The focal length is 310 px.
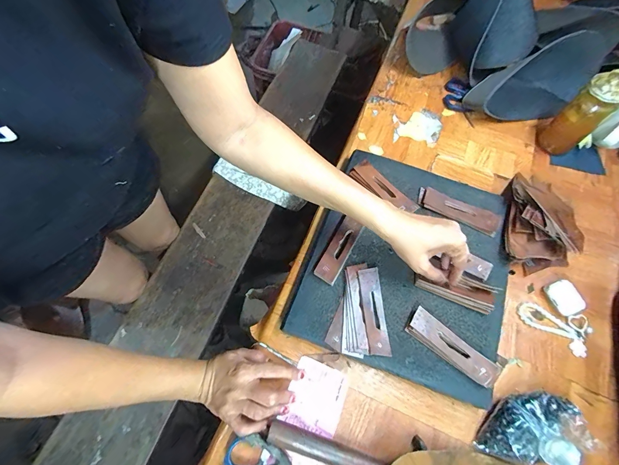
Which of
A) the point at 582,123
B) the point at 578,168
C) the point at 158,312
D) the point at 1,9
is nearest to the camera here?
the point at 1,9

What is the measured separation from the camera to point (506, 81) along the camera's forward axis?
2.247 feet

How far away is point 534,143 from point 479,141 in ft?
0.374

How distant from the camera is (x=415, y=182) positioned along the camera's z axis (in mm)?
529

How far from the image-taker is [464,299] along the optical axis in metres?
0.445

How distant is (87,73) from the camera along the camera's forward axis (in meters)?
0.207

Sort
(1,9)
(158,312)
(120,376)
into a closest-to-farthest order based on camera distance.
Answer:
(1,9)
(120,376)
(158,312)

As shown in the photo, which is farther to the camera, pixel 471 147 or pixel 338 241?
pixel 471 147

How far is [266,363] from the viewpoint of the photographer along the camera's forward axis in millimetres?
410

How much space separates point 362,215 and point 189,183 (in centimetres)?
107.7

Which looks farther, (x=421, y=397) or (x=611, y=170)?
(x=611, y=170)

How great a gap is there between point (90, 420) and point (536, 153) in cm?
105.1

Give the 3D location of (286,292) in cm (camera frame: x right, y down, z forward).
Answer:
(-3.5, 9.2, 47.0)

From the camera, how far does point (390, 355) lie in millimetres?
413

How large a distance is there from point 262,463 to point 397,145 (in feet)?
1.836

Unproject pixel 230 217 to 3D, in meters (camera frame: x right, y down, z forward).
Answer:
(-0.213, -0.040, 0.827)

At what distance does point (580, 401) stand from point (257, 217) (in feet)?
2.342

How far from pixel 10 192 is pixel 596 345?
28.06 inches

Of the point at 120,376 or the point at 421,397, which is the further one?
the point at 421,397

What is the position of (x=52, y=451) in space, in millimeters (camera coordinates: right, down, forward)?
(-496, 421, 590)

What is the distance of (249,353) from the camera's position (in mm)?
432

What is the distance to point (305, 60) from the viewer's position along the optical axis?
1.107 meters

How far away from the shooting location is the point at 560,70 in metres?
0.623
